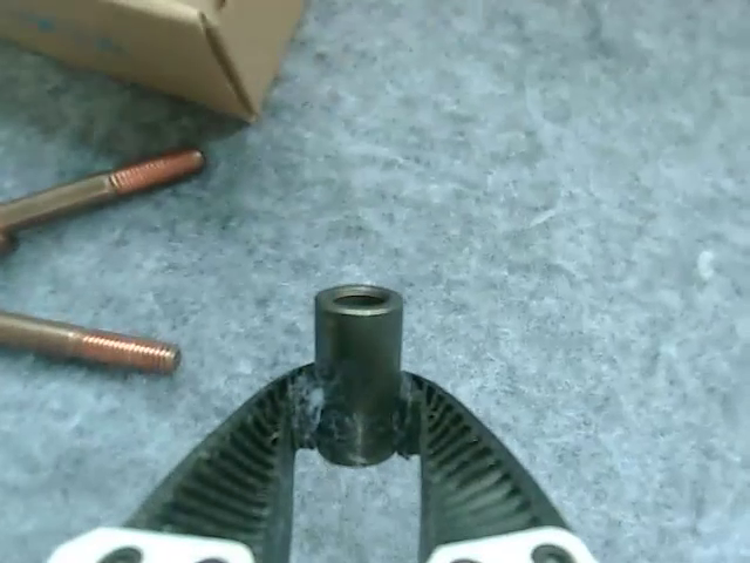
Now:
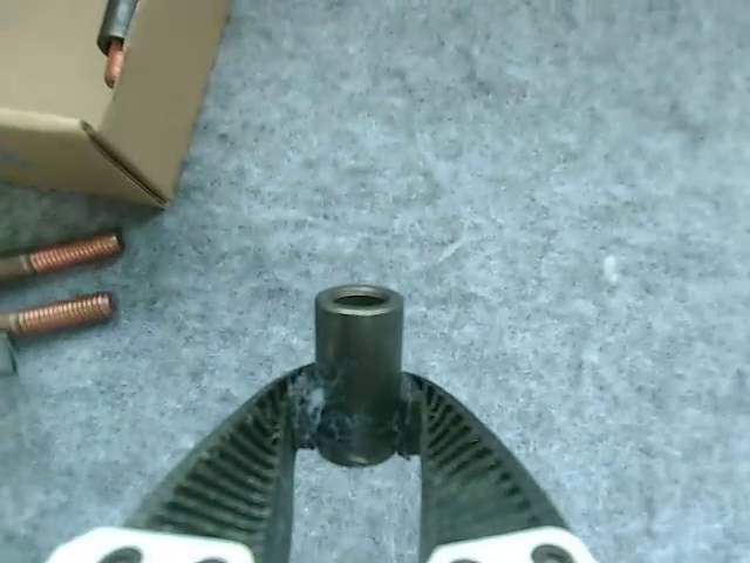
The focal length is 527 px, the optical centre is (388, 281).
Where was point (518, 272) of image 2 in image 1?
[608, 251]
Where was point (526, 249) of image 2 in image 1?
[621, 229]
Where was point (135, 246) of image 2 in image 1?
[215, 158]
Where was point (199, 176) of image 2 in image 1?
[290, 95]
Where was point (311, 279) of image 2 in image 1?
[393, 224]
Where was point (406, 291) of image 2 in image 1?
[488, 252]
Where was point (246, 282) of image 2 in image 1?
[326, 215]
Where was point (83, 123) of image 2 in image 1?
[201, 15]
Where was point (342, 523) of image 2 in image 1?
[393, 472]
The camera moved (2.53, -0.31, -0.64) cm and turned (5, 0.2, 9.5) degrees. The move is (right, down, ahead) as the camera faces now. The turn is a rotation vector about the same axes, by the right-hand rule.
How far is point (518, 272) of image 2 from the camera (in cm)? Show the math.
In image 1: (608, 251)
Lens distortion: small
With the camera's turn undone = (608, 251) rotated by (-5, -0.2, -9.5) degrees = (601, 261)
Shift in x = 601 - 518 = 83 px
Pixels from centre = 601 - 388 = 213 px
Depth = (focal length · move right - pixels from centre · move ahead) / shift = (527 · 2.53 - 213 · (-0.64)) / 83 = (1333.31 - (-136.32)) / 83 = 1469.63 / 83 = 17.7 cm
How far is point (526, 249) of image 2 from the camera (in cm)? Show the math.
In image 1: (621, 229)
Lens distortion: small
With the camera's turn undone = (621, 229) rotated by (-5, -0.2, -9.5) degrees = (609, 238)
Shift in x = 609 - 526 = 83 px
Pixels from centre = 609 - 388 = 221 px
Depth = (focal length · move right - pixels from centre · move ahead) / shift = (527 · 2.53 - 221 · (-0.64)) / 83 = (1333.31 - (-141.44)) / 83 = 1474.75 / 83 = 17.8 cm
